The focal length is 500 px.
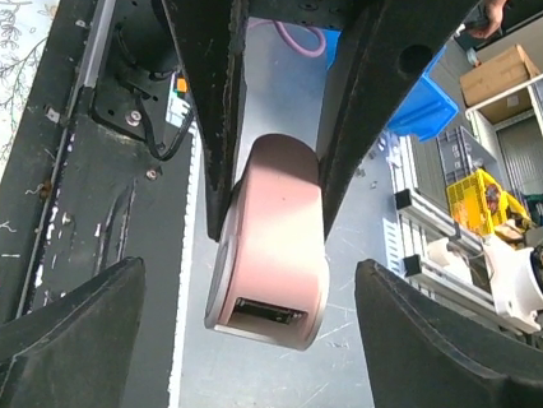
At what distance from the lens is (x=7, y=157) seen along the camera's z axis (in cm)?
35.7

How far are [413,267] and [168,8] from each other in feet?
2.216

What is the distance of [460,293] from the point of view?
0.801 metres

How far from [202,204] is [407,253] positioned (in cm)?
39.4

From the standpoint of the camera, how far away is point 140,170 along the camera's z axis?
438 mm

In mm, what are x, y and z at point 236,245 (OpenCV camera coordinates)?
(-9, 10, 124)

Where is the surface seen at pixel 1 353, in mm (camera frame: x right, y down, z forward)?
(-42, 23, 75)

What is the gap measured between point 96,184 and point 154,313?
0.115 metres

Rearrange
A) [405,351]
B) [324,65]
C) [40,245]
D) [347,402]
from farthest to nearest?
[324,65]
[347,402]
[40,245]
[405,351]

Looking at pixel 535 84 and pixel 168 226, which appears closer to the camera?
pixel 168 226

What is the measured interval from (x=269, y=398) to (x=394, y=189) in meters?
0.442

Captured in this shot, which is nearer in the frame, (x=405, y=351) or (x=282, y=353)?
(x=405, y=351)

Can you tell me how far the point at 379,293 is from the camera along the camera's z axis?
11.8 centimetres

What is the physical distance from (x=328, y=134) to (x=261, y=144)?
0.84 inches

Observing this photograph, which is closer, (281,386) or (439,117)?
(281,386)

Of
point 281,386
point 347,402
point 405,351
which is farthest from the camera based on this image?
point 347,402

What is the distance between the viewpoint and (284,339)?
5.03 inches

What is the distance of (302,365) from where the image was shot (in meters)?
0.507

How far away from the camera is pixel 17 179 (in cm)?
37.2

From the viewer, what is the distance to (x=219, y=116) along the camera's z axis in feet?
0.435

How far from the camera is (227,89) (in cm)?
12.7

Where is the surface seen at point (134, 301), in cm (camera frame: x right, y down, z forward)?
(-3.8, 2.7, 13.7)

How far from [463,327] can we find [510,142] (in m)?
4.463
